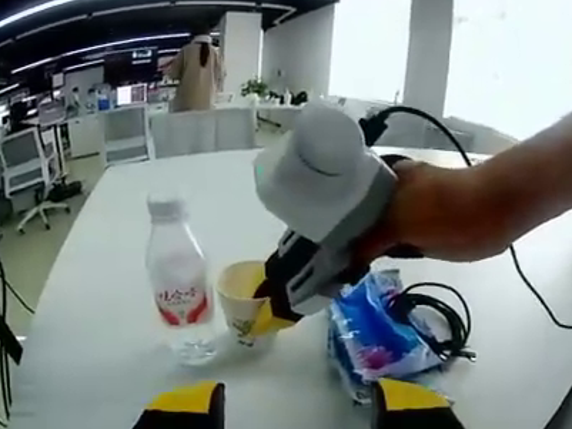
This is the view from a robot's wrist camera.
Question: Checking: how far is the blue packet at (373, 329) from my camera right now?
Answer: Approx. 28.6 cm.

Question: Are the camera and the white table at (90, 341) separated by more than 40 cm? (yes/no)
Answer: No.

Question: Which has the larger distance to the camera, the surface at (475, 214) or the surface at (80, 409)?
Answer: The surface at (80, 409).

Question: Depth to the surface at (388, 396), please.
Answer: Approx. 7.8 cm.

Question: Quick one: depth of the surface at (169, 10)?
Answer: Approx. 470.5 cm.

Question: What depth does the camera see the surface at (57, 173) at?
Answer: Approx. 238.2 cm.

Question: In terms of depth, which comes first from the camera: the surface at (432, 241) or the surface at (384, 250)?
Answer: The surface at (432, 241).

